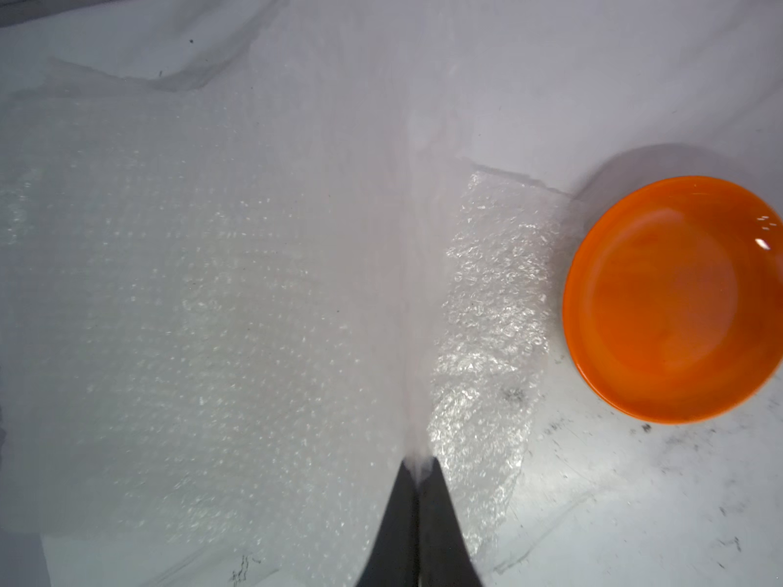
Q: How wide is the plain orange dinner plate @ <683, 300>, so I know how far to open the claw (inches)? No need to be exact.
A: Around 6 in
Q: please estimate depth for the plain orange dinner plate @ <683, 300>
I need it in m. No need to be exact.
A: Around 0.23 m
